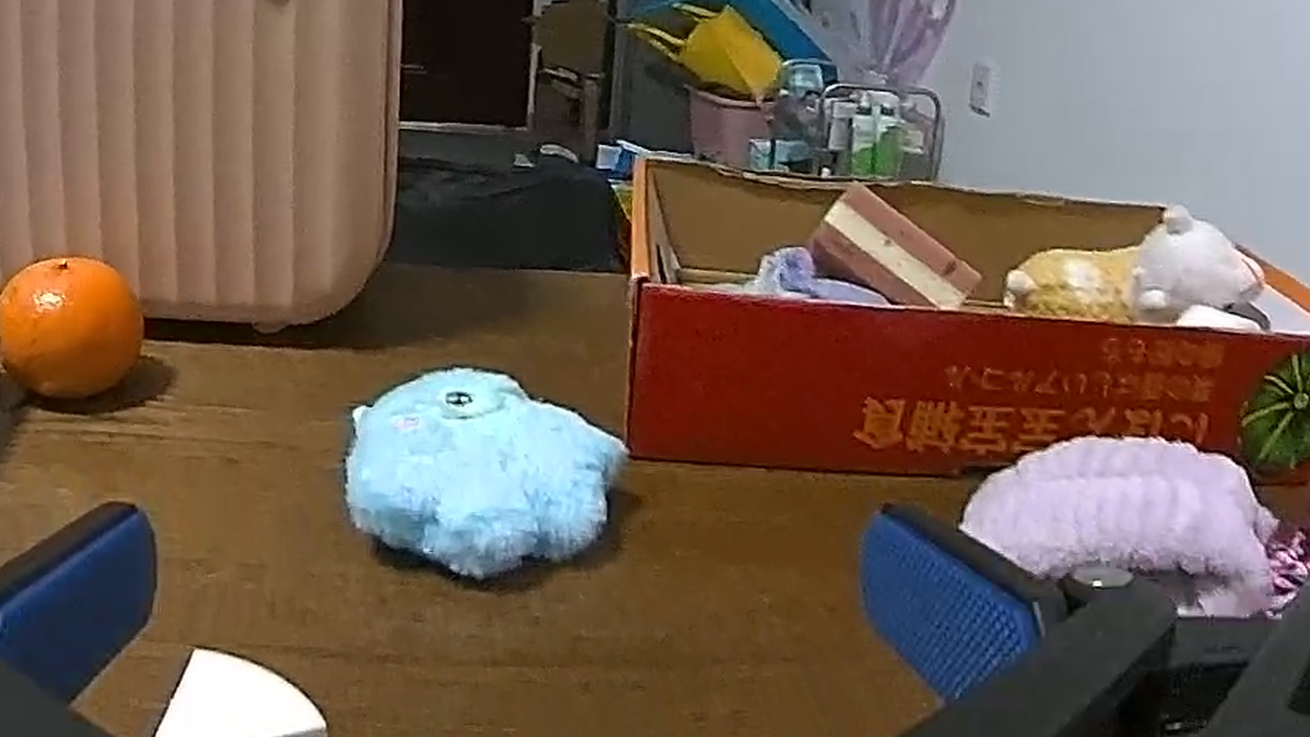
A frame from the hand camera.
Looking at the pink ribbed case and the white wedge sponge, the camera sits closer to the white wedge sponge.
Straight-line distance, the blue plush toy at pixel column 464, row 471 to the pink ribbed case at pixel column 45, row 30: 28 centimeters.
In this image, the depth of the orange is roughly 41 centimeters.
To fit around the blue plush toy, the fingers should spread 9 centimeters.
